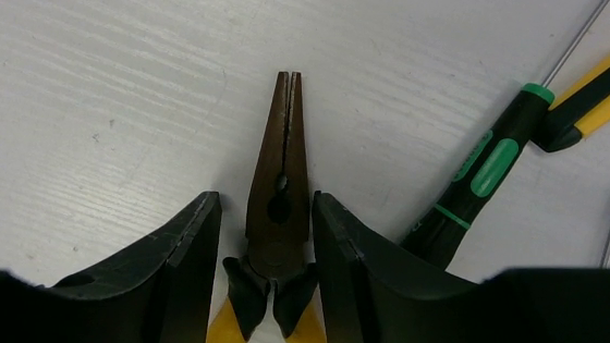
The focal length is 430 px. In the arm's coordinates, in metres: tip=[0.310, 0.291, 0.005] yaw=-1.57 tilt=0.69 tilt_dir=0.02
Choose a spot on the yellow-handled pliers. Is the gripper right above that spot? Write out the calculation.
Yellow-handled pliers: pixel (284, 127)
Spot straight below the gripper: (264, 202)
Offset right in the picture ≈ 0.007 m
Offset up in the picture ≈ 0.027 m
Picture right, in the arm's axes = (cos(yaw), sin(yaw)) = (cos(-1.57), sin(-1.57)) = (0.001, -1.000)
Picture up, in the arm's axes = (-sin(yaw), cos(yaw)) = (1.000, 0.001)
Move = offset right × picture right + offset up × picture up = 0.007 × (0.001, -1.000) + 0.027 × (1.000, 0.001) = (0.027, -0.007) m
Target = tip + move = (0.310, 0.291) + (0.027, -0.007) = (0.337, 0.284) m
Length of the move = √(0.027² + (-0.007)²) = 0.028 m
Lined up (within 0.02 m)? 0.028 ≥ 0.02, so no
